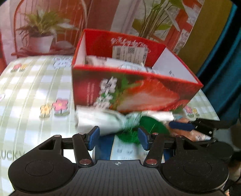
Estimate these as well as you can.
Calculate the distance from the white soft pack at (102, 119) to the blue-and-white pouch at (120, 146). Round it. Answer: It comes to 0.08 m.
What's the distance to the flowered green-check tablecloth at (37, 90) from the camera position? Round it. Answer: Around 0.25 m.
Roughly how far is the surface at (102, 73) from the flowered green-check tablecloth at (37, 90) in the actual scene? Round it. Answer: They're about 0.21 m apart.
Can you tell how far the surface at (196, 45) is from the camera? Round it. Answer: 0.49 m, roughly.
